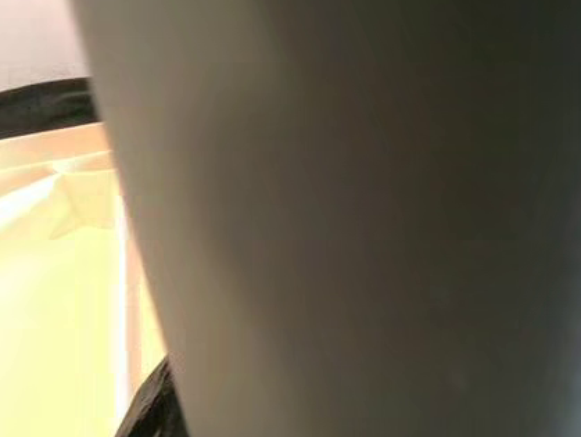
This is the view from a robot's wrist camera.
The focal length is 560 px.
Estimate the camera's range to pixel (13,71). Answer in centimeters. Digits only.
51.0
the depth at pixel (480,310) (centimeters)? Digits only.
4.9
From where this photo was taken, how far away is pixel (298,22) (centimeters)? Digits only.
4.4
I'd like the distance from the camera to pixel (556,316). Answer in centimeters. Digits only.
4.9
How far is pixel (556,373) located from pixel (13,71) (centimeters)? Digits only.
55.0
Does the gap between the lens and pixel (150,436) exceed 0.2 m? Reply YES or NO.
NO
